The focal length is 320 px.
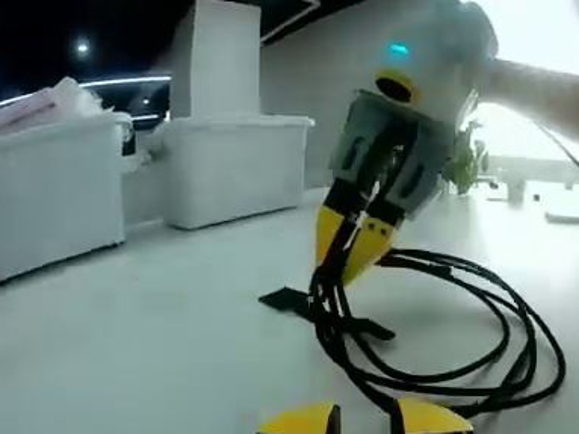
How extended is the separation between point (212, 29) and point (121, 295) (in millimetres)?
3034

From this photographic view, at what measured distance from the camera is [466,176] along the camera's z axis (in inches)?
31.46

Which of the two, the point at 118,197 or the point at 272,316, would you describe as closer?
the point at 272,316

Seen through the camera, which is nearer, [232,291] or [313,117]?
[232,291]

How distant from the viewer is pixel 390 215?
0.205 metres

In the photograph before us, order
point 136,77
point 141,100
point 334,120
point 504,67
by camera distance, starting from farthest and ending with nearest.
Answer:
point 141,100, point 136,77, point 334,120, point 504,67

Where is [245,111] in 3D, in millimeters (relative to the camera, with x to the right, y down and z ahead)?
(-462, -1024, 2994)

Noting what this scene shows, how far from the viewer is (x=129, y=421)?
0.469 feet

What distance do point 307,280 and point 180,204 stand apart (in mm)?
453

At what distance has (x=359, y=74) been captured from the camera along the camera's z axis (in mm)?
2939

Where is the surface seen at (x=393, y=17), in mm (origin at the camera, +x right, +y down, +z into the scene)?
(854, -1936, 2500)

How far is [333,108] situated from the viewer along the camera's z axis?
10.743ft

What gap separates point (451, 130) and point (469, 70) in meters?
0.051

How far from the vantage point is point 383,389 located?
0.150m

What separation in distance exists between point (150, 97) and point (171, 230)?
519.9cm

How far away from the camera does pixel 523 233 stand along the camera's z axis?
1.346ft

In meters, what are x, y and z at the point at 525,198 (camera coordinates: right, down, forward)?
(0.696, -0.072, 0.766)

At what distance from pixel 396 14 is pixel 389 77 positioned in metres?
3.083

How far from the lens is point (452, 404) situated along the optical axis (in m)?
0.127

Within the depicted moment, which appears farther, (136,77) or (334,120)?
(136,77)

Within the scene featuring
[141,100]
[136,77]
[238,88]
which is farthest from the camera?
[141,100]

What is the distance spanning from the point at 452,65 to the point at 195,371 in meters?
0.242

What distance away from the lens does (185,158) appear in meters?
0.646
